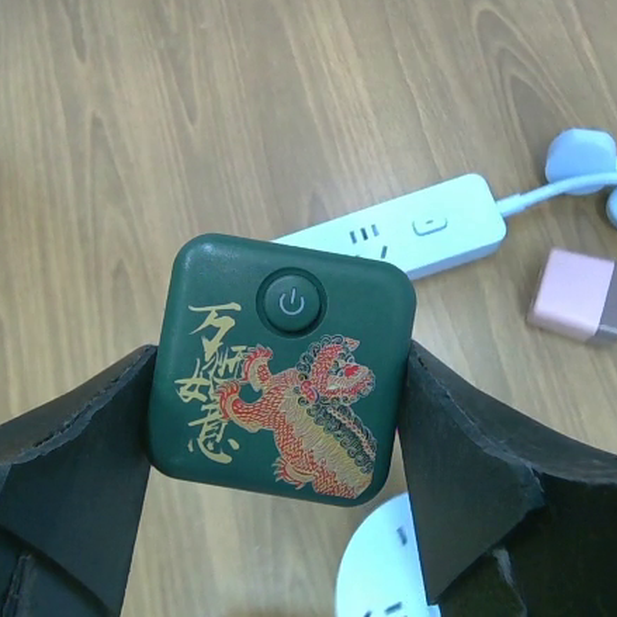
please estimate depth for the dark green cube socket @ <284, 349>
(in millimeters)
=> 126 mm.
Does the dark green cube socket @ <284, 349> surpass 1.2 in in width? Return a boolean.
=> True
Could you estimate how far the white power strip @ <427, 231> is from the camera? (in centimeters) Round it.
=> 31 cm.
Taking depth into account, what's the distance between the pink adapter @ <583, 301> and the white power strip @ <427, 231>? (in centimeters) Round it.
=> 9 cm.
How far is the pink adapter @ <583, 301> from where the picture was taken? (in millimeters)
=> 283 mm.
